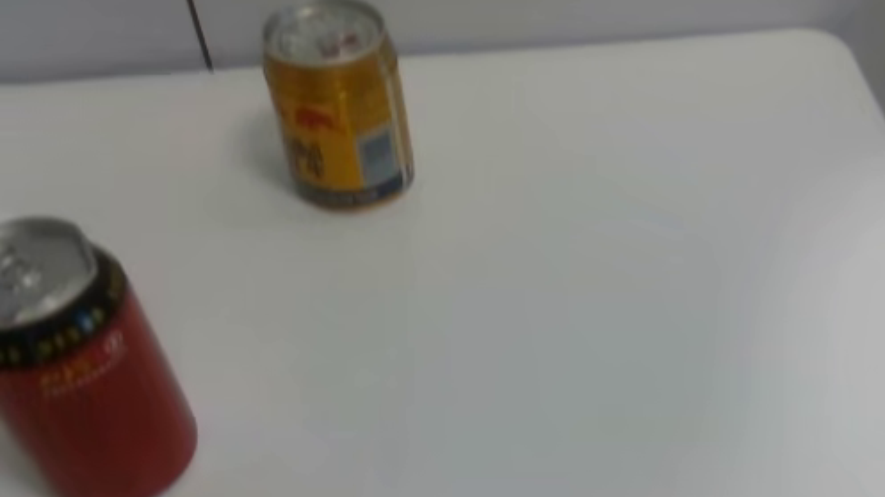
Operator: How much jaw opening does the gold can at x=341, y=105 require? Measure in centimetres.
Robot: The true width of the gold can at x=341, y=105 is 6.2 centimetres.
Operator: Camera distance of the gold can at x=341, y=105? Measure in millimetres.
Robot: The depth of the gold can at x=341, y=105 is 517 millimetres.
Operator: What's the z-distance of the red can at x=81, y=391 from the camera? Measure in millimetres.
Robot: Along the camera's viewing axis, the red can at x=81, y=391 is 391 millimetres out.
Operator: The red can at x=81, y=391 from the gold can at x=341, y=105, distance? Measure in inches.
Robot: Measured in 3D, the distance from the red can at x=81, y=391 to the gold can at x=341, y=105 is 7.7 inches.
